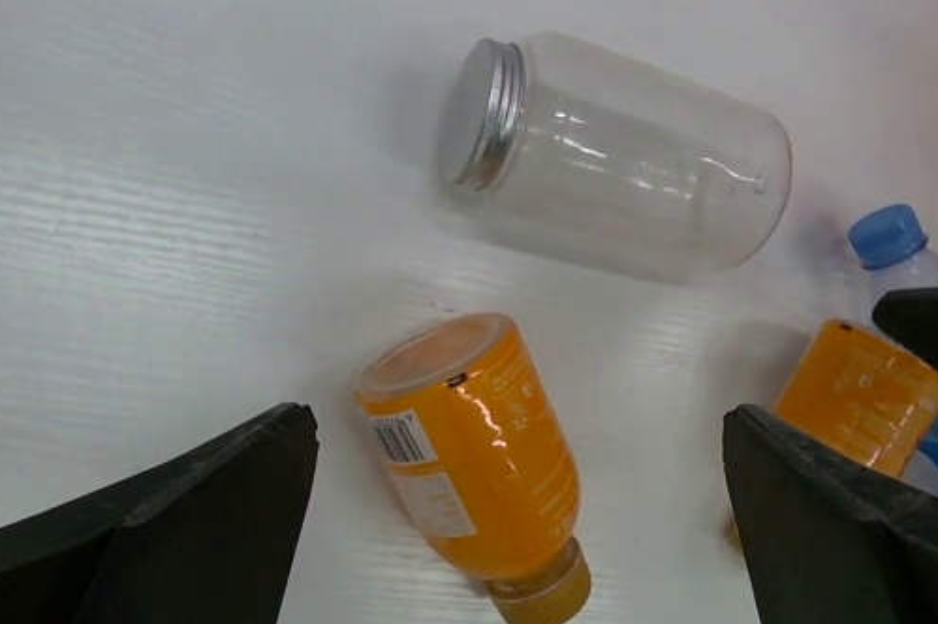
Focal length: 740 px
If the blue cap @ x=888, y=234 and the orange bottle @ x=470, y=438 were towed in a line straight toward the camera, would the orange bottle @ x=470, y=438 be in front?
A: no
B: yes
B

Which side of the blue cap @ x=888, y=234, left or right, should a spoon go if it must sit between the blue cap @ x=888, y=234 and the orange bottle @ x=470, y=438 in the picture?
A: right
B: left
B

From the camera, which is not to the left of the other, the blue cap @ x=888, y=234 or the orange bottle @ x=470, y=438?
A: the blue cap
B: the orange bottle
A

